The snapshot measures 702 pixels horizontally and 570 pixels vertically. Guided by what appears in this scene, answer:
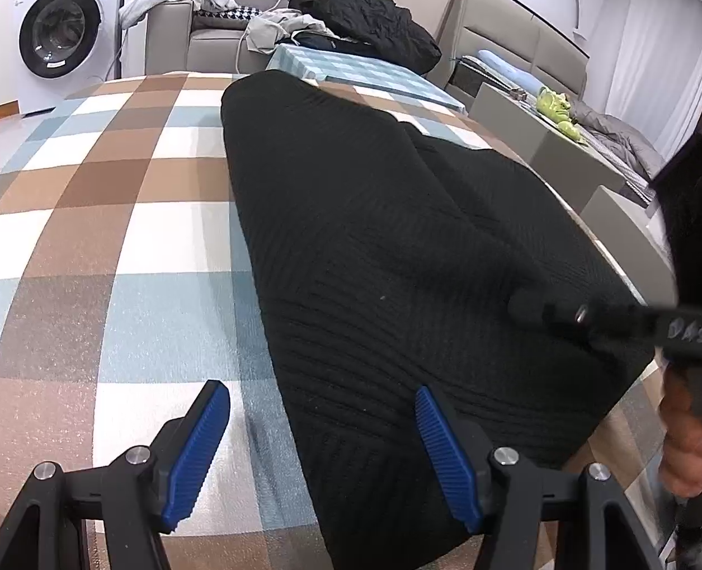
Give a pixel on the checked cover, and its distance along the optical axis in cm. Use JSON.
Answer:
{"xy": [69, 259], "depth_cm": 15.8}

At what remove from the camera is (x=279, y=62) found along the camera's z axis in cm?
122.9

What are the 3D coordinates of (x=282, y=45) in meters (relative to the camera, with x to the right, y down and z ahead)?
(-0.275, -1.069, 1.232)

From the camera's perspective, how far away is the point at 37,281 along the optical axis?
140mm

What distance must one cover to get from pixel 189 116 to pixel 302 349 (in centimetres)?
32.6

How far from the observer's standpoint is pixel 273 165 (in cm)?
19.7

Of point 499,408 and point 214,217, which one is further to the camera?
point 214,217

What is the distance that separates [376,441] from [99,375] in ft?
0.418

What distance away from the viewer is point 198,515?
0.337 ft

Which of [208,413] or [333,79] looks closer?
[208,413]

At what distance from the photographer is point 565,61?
7.999ft

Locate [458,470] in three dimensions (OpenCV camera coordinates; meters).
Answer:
(0.028, 0.045, 0.073)

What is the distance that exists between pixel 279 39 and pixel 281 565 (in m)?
1.720

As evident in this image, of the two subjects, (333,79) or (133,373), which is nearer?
(133,373)

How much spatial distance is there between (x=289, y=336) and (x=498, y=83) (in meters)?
2.627

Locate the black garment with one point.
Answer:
(387, 259)

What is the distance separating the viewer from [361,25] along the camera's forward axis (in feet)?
4.560

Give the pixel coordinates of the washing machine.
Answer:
(69, 29)

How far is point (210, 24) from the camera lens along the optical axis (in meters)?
1.246

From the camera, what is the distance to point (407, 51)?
57.54 inches
